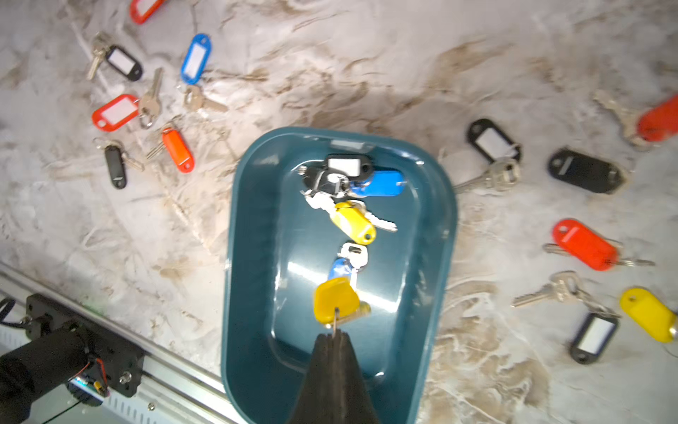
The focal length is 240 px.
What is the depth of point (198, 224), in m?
0.273
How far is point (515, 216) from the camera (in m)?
0.204
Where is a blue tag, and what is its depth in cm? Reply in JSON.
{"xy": [201, 45], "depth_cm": 24.1}
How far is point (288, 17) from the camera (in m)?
0.223
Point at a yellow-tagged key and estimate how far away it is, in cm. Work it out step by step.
Position in the image: (349, 218)
Endpoints: (335, 207), (373, 240)
Size in pixels = sqrt((373 - 335)**2 + (240 - 207)**2) = 50 px
Real size ~ 4.8 cm
Depth = focal length * real size / size in pixels = 240 * 4.8 / 50 = 23.0 cm
